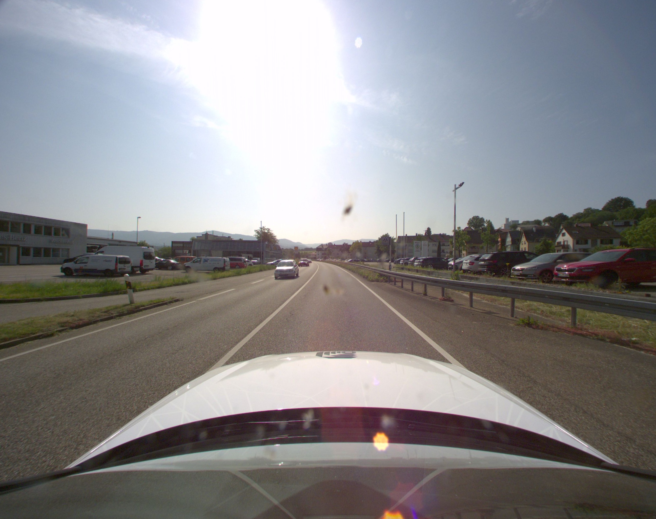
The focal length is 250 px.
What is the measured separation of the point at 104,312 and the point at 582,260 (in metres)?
17.0

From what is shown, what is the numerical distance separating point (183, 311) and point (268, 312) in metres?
2.96

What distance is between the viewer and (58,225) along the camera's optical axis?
36.9 meters

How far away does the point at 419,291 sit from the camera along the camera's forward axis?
1172 centimetres

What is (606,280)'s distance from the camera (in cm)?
917

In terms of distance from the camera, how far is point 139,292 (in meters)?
13.3

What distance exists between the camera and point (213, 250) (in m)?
70.1

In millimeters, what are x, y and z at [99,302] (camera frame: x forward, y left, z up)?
(9763, 9257, -1727)

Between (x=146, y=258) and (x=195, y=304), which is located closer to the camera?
(x=195, y=304)

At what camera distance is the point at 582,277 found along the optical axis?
9419mm

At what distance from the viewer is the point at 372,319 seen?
6.24 metres

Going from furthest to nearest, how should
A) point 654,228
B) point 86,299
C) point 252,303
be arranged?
point 654,228
point 86,299
point 252,303

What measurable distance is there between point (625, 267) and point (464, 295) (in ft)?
18.1

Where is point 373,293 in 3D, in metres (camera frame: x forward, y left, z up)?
(10.62, -1.79, -1.53)

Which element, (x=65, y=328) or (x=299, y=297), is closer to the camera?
(x=65, y=328)

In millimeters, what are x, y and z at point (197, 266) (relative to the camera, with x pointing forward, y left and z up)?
(28245, 15580, -1012)

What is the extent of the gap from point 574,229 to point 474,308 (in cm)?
9321

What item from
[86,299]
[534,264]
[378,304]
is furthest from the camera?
[534,264]

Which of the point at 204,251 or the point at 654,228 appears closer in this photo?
the point at 654,228

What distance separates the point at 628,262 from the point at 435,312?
8.61 m

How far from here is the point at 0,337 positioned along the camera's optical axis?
4581 millimetres

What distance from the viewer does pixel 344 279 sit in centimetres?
1861

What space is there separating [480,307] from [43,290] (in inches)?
682
